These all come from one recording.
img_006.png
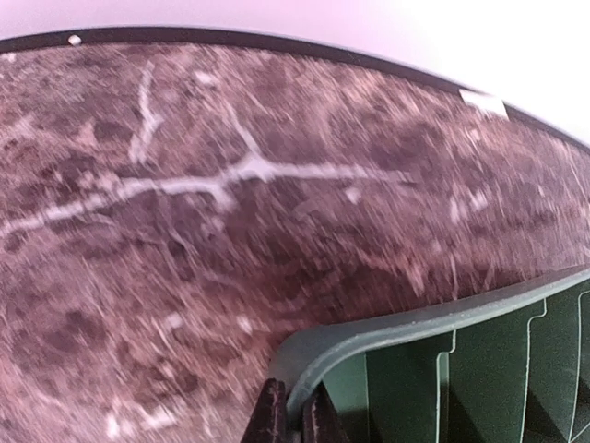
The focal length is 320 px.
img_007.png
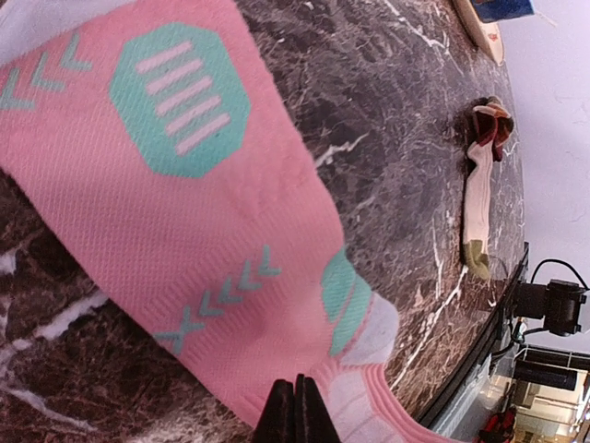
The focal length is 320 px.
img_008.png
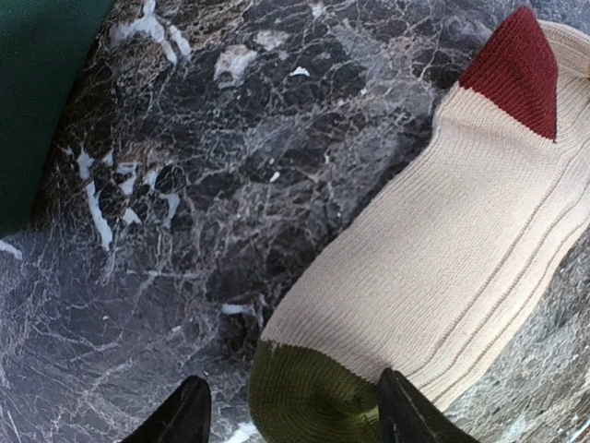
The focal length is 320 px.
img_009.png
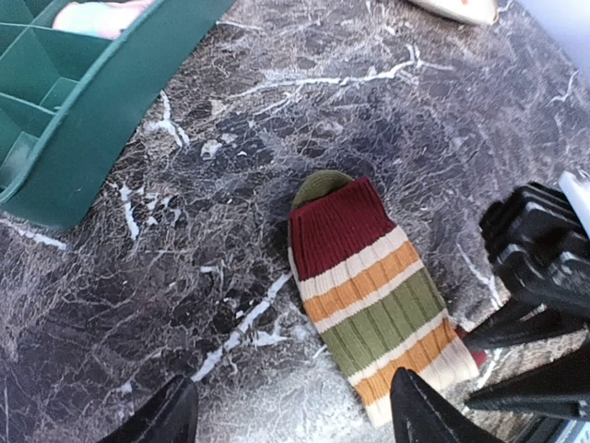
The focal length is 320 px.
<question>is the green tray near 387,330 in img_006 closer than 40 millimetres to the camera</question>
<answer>No.</answer>
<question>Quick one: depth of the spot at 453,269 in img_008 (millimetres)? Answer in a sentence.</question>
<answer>The camera is 93 millimetres from the spot at 453,269 in img_008.</answer>
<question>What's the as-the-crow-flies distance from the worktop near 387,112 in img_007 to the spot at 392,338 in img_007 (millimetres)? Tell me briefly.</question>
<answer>Just about 133 millimetres.</answer>
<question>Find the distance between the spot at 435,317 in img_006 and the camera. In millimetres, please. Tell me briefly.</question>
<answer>The spot at 435,317 in img_006 sits about 87 millimetres away.</answer>
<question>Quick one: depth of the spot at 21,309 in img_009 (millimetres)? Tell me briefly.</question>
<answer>I'd estimate 162 millimetres.</answer>
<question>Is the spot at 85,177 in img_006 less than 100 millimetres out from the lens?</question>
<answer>No.</answer>
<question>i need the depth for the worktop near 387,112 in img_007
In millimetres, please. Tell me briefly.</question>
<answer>Maybe 182 millimetres.</answer>
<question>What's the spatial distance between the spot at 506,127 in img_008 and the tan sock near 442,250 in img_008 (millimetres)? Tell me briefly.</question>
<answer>Somewhere around 49 millimetres.</answer>
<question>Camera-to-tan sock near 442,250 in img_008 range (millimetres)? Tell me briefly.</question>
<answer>Estimated at 93 millimetres.</answer>
